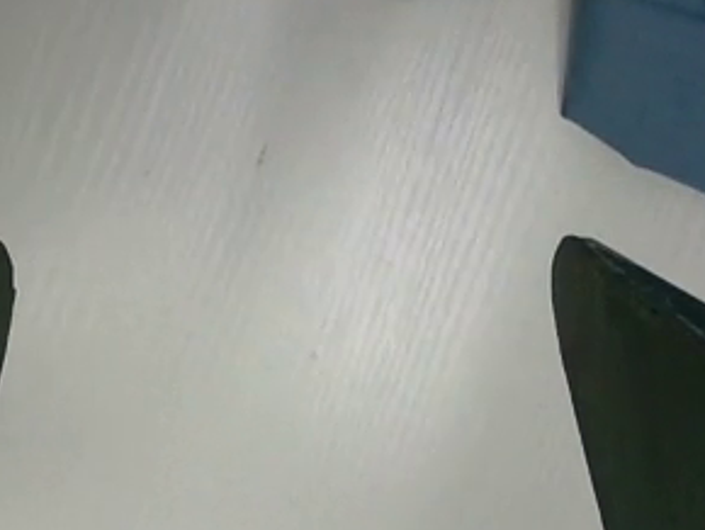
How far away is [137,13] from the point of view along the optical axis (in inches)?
9.77

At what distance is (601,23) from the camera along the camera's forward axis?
277 millimetres

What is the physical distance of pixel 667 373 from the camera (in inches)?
4.35

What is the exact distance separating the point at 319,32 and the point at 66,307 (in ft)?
0.36

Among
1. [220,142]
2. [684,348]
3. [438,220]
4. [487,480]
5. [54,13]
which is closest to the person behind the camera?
[684,348]

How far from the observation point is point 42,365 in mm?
282

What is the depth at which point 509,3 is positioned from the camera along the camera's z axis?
0.884 feet

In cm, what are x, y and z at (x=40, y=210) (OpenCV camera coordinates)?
(-8.9, -1.5, 26.3)

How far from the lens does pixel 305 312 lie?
293 mm

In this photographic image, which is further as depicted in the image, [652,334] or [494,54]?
[494,54]

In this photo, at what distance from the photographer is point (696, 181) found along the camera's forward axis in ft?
0.99

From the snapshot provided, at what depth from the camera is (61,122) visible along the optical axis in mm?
255

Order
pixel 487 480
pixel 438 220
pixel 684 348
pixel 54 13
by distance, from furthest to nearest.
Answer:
pixel 487 480, pixel 438 220, pixel 54 13, pixel 684 348

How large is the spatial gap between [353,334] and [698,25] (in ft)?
0.46

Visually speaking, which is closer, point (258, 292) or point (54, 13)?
point (54, 13)

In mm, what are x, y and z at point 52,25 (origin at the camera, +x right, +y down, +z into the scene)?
(-81, -64, 245)

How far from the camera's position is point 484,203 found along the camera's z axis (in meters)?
0.29

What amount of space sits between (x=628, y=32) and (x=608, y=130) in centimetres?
3.0

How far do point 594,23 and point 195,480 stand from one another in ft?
0.61

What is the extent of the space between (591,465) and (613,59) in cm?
17.3

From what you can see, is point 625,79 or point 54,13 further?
point 625,79

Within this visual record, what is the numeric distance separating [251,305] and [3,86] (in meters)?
0.10

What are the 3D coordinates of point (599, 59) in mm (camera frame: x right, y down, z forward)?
(72, -61, 281)
